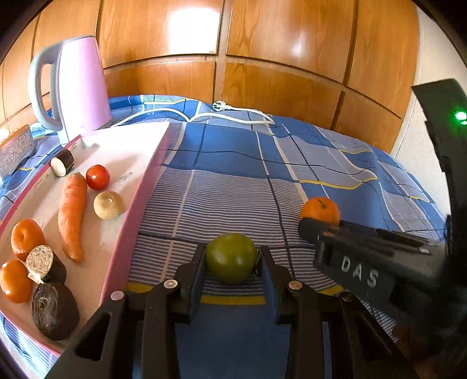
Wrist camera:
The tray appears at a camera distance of 5 inches.
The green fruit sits 4 inches from the camera.
